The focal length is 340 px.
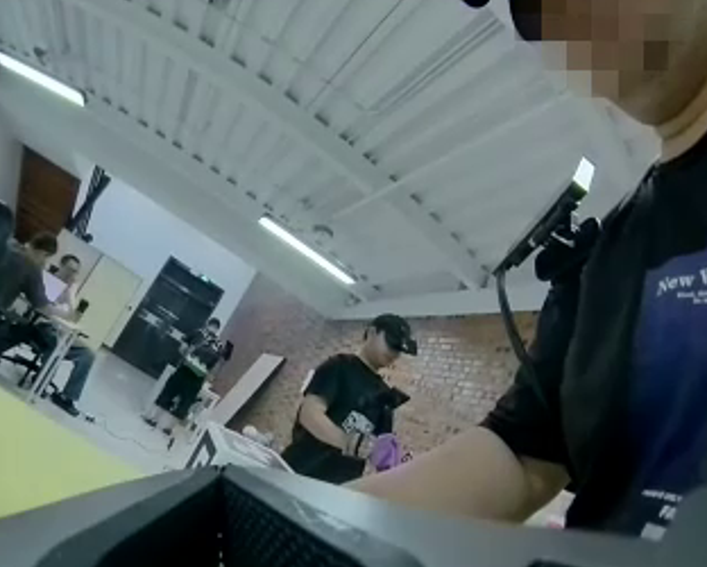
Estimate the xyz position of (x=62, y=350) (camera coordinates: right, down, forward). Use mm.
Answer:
(-2035, 496, 1819)

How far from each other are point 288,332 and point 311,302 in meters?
1.345

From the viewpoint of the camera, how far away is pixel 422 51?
1.811 metres

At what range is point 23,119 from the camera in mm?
2628

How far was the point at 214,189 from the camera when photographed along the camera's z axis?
3537mm

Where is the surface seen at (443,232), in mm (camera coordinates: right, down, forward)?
(765, -427, 3081)

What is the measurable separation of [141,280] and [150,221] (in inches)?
41.28

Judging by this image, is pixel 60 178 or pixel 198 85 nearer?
pixel 198 85

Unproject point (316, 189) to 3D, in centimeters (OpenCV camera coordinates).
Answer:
(-32.2, -89.1, 325.0)

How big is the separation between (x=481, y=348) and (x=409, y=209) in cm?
123.5

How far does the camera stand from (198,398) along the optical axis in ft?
12.237

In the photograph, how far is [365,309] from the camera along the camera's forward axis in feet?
14.754

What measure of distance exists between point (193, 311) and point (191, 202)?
2.283m

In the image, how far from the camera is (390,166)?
8.866 feet

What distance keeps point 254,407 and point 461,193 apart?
13.293 feet

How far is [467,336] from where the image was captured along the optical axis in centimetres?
307.1

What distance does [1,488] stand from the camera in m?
0.212

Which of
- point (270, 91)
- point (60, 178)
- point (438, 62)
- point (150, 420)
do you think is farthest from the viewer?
point (60, 178)

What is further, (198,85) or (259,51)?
(198,85)

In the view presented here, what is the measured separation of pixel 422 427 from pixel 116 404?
10.344 ft

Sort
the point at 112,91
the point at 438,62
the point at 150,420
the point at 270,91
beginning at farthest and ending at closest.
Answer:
the point at 150,420
the point at 112,91
the point at 270,91
the point at 438,62

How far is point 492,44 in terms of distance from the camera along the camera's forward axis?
165.2 cm

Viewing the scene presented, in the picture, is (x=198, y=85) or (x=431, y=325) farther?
(x=431, y=325)
